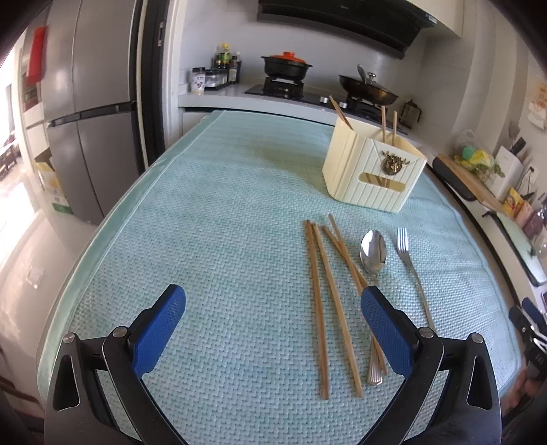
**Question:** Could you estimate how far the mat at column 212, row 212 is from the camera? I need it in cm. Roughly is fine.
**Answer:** Roughly 29 centimetres

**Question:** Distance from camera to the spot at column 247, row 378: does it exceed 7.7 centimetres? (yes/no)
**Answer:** Yes

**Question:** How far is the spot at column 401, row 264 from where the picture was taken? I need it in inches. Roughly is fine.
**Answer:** Roughly 11 inches

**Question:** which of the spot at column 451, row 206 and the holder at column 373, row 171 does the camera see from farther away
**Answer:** The spot at column 451, row 206

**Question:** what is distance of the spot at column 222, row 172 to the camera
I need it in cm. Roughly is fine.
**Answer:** Roughly 37 centimetres

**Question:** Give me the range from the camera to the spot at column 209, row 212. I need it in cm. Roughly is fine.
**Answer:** Roughly 29 centimetres

